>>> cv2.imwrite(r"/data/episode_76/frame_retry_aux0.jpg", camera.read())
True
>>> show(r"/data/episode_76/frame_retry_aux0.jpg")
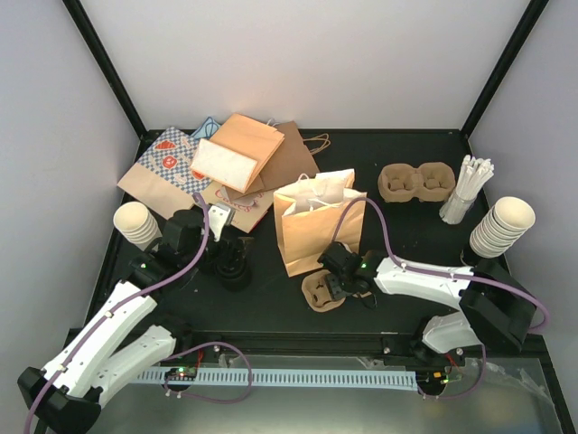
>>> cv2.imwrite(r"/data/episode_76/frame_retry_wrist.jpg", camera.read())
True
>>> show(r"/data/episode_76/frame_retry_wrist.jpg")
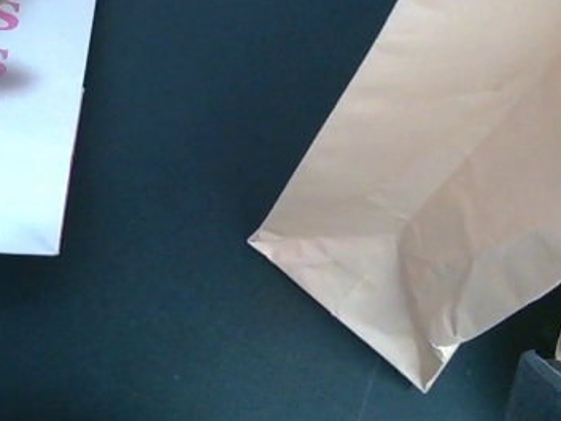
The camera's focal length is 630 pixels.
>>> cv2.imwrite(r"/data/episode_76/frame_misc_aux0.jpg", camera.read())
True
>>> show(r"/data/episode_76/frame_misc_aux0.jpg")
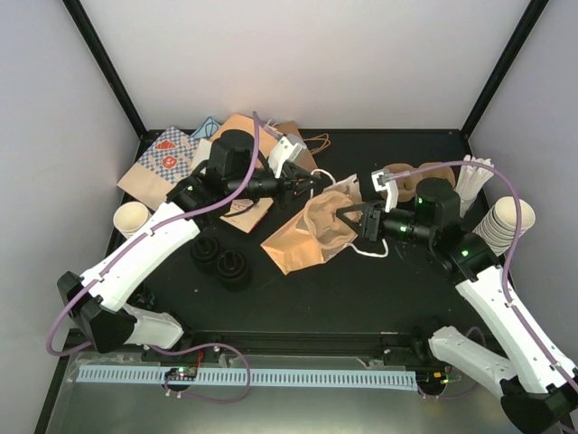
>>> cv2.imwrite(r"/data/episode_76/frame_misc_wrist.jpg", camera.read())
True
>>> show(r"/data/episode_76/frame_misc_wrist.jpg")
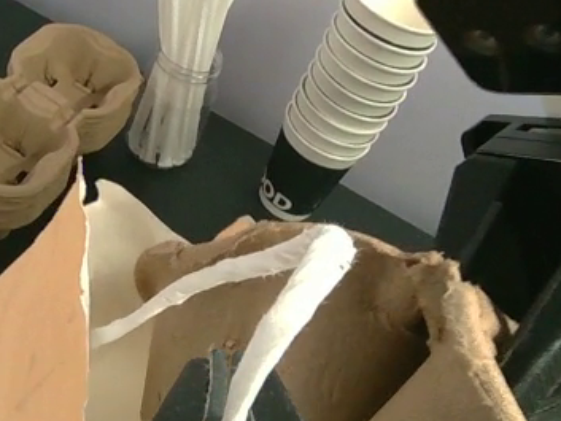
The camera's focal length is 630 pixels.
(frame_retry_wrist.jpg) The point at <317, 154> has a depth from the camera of 23.1 centimetres.
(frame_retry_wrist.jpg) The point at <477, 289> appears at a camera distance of 23.2 centimetres.
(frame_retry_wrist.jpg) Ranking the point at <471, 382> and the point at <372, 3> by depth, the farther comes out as the point at <372, 3>.
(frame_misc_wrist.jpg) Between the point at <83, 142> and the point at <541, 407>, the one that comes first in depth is the point at <541, 407>.
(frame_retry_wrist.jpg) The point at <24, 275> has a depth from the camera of 28.2 centimetres.
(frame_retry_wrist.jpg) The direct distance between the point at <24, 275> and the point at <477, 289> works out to 19.5 centimetres.
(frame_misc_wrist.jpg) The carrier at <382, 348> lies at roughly 14.8 centimetres from the camera.
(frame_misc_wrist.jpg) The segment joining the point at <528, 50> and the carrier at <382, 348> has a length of 8.2 centimetres.
